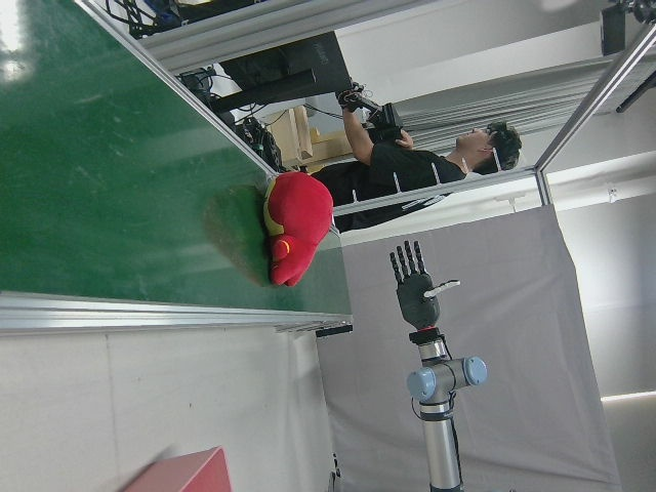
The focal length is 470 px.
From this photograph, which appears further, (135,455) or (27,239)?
(135,455)

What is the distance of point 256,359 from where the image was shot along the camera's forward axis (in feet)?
3.819

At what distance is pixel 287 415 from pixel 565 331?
969mm

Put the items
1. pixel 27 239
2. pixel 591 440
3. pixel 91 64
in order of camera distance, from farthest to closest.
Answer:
pixel 591 440 → pixel 91 64 → pixel 27 239

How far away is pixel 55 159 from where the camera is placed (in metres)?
0.329

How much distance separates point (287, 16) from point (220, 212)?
0.274m

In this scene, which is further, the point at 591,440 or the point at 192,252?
the point at 591,440

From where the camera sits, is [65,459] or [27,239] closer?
[27,239]

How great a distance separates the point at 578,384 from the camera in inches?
61.30

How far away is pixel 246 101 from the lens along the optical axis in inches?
49.88

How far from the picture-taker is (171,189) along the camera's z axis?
489mm

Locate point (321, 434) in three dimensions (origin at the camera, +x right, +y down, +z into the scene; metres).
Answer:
(-0.028, 0.637, 1.597)

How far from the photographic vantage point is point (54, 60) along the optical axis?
13.70 inches

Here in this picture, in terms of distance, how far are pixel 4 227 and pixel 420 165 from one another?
5.798 feet

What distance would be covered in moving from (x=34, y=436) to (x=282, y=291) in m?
0.405

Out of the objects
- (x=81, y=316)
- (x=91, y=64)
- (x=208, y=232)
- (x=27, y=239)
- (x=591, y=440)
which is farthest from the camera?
(x=591, y=440)

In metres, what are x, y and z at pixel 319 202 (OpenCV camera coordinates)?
(-0.018, -0.075, 0.818)

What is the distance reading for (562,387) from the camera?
1.568m

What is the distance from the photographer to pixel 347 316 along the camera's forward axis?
141.2cm

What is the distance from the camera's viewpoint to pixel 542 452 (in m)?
1.556

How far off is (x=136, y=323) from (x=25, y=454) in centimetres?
24.8

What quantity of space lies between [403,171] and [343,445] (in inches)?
42.20

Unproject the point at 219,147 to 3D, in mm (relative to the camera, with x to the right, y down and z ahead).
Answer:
(-150, -135, 648)
